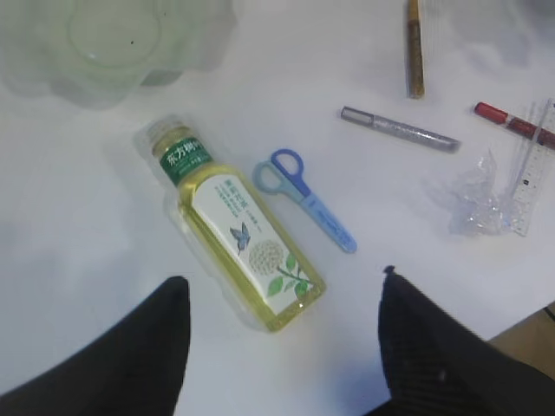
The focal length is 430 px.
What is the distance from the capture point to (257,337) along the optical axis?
0.37 m

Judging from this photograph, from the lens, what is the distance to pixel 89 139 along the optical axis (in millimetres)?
410

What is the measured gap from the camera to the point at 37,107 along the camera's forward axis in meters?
0.41

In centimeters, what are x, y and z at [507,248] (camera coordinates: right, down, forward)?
(23.0, 5.5, 43.2)

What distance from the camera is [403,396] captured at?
0.10 m

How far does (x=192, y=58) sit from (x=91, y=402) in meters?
0.43

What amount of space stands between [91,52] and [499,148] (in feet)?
1.45

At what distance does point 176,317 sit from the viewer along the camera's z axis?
0.10 m

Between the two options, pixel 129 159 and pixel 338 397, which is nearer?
pixel 338 397

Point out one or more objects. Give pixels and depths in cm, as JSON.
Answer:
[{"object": "bottle", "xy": [235, 235], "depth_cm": 33.6}]

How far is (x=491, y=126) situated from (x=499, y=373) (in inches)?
18.15

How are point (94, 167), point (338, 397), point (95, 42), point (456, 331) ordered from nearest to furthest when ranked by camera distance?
point (456, 331)
point (338, 397)
point (94, 167)
point (95, 42)

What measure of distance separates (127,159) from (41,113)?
93 millimetres

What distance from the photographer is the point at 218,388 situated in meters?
0.36

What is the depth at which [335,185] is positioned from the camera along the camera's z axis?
1.404 feet

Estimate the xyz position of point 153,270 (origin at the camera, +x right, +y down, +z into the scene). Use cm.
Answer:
(-11.1, 6.8, 37.9)

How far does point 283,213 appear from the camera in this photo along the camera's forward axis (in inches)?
16.19

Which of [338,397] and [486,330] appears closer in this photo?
[338,397]
